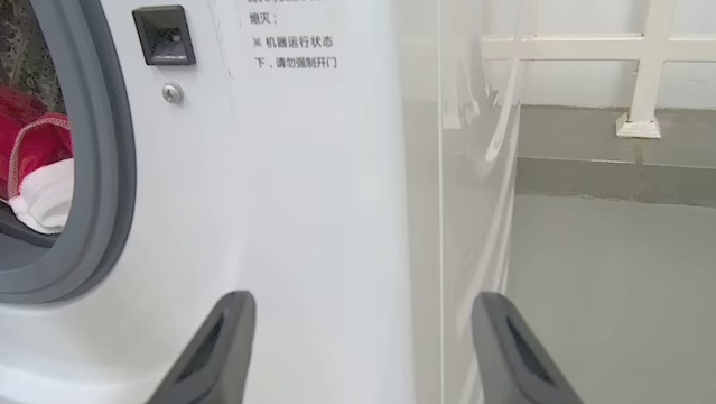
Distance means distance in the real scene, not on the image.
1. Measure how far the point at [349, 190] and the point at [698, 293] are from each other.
It's about 26.9 in.
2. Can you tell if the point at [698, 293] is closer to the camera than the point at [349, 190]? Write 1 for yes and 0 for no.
0
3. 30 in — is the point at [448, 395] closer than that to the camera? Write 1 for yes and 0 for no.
1
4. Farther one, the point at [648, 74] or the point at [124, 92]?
The point at [648, 74] is the more distant one.
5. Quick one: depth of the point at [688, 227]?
Roughly 32.3 in from the viewpoint.
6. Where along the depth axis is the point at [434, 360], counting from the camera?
Close to 9.6 in.
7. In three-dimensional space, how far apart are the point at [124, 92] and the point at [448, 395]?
8.6 in
